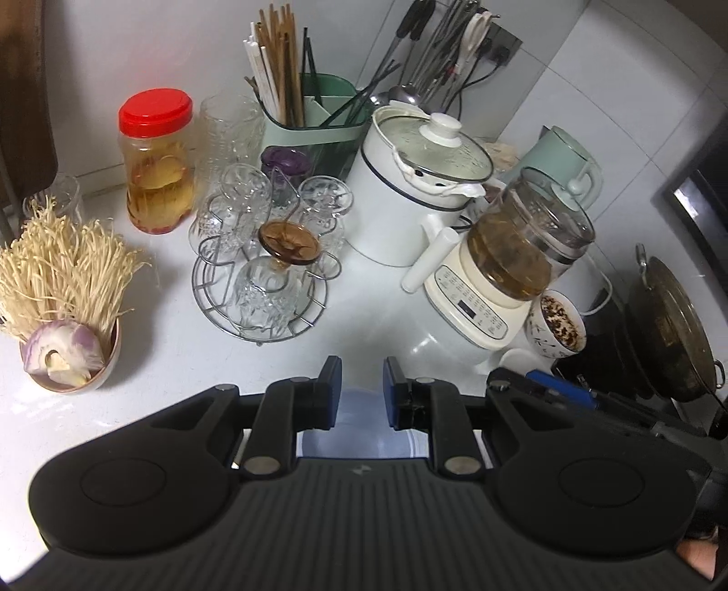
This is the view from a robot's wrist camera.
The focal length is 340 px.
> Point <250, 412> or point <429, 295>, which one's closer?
Point <250, 412>
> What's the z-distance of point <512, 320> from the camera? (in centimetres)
48.7 centimeters
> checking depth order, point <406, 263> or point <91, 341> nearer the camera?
Point <91, 341>
